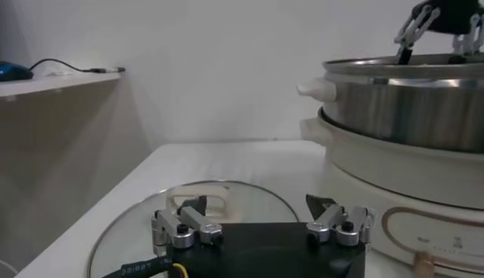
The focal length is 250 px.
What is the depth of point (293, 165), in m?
0.549
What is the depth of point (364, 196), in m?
0.289
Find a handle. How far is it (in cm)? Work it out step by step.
Position in the image: (318, 89)
Endpoints: (296, 89), (336, 89)
Apparent size = 336 - 296 = 40 px
Physical size ≈ 4.8 cm
Distance from the camera = focal length × physical size / apparent size = 250 × 4.8 / 40 = 30.0 cm
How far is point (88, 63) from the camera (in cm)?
67.3
